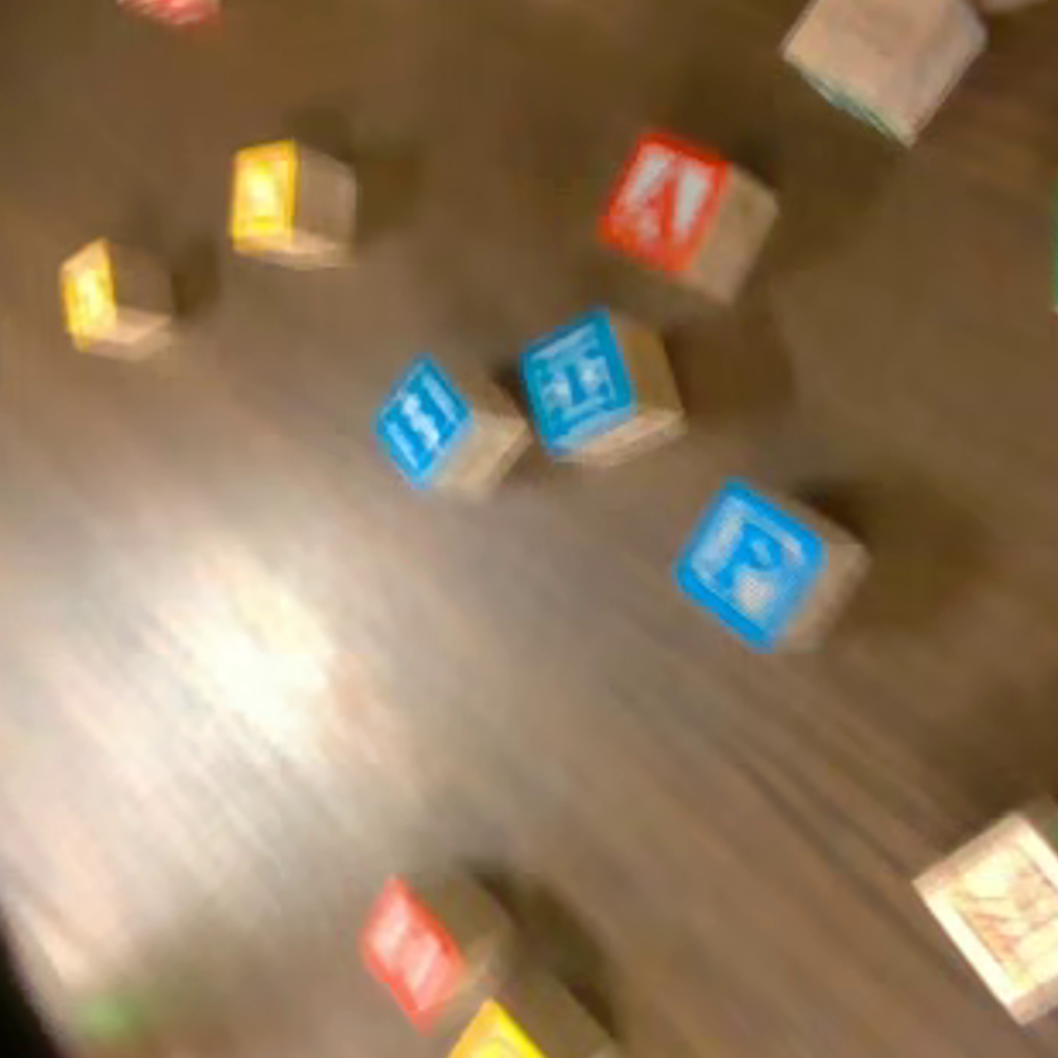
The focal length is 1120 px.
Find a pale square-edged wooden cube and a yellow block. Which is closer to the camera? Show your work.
Pale square-edged wooden cube: pixel (891, 35), depth ≈ 25.8 cm
Yellow block: pixel (268, 162), depth ≈ 38.6 cm
Comparison: 25.8 < 38.6
Closer to the camera: pale square-edged wooden cube
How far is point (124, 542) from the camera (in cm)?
47.5
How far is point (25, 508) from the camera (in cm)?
52.5
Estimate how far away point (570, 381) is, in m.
0.306
